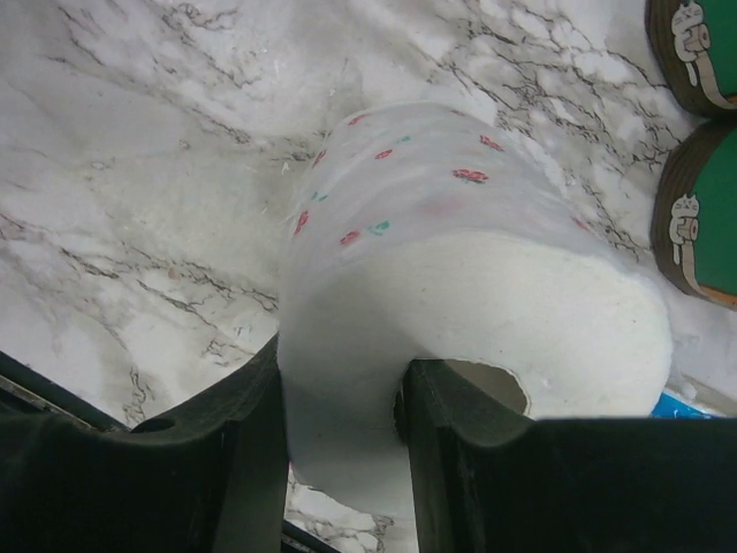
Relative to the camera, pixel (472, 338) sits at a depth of 10.1 centimeters.
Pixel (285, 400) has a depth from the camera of 11.1 centimeters.
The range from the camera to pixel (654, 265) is 28.4 centimeters.
